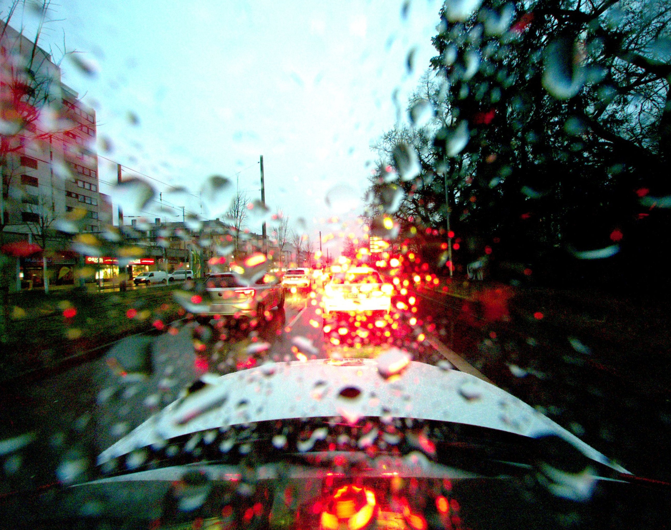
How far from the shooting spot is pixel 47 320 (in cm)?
743

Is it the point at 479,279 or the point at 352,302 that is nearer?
the point at 352,302

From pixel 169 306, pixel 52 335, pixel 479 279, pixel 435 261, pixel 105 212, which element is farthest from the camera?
pixel 105 212

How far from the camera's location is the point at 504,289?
713 centimetres

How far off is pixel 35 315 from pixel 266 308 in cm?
827

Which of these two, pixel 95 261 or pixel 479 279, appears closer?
pixel 479 279

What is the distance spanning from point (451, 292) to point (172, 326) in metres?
9.94

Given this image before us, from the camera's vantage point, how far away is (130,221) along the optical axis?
1231 inches

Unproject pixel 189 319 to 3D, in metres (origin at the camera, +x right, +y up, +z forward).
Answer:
(-4.27, -1.58, 7.11)

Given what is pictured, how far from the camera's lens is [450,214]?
1445cm

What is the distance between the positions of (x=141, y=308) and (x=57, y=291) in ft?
107

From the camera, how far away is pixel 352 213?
3566 centimetres

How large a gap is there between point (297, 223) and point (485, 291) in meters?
28.8

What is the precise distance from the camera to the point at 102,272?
46565mm

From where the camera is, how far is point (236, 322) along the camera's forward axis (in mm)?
6196

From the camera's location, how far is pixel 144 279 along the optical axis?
127ft

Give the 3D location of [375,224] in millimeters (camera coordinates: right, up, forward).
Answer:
(4236, 4567, 29913)

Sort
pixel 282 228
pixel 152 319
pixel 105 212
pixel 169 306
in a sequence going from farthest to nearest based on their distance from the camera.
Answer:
pixel 105 212
pixel 282 228
pixel 169 306
pixel 152 319

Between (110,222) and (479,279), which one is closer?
(479,279)

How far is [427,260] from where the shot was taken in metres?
18.4

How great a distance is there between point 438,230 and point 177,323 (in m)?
13.0

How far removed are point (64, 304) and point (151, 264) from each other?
1809 inches

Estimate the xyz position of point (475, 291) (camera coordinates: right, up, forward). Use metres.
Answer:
(4.69, -0.94, 8.73)
